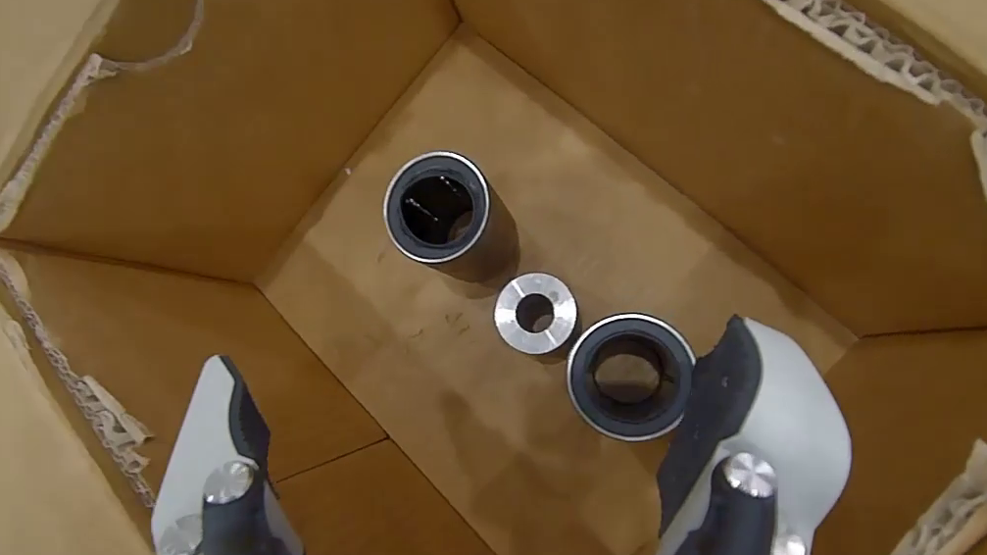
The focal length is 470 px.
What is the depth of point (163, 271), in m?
0.238
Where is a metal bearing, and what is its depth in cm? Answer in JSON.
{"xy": [635, 411], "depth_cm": 19.2}
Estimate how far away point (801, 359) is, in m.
0.087
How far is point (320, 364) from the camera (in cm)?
29.4
